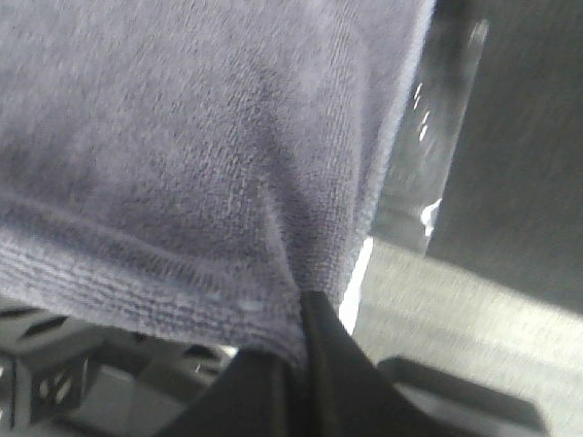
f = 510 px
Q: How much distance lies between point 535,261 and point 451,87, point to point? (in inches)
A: Best guess: 4.0 in.
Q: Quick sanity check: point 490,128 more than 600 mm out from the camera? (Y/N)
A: N
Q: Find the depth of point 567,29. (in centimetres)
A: 23.1 cm or so.
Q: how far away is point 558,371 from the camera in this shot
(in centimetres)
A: The depth is 113.0 cm.
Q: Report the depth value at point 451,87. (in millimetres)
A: Approximately 250 mm.
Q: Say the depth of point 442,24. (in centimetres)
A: About 24.1 cm.
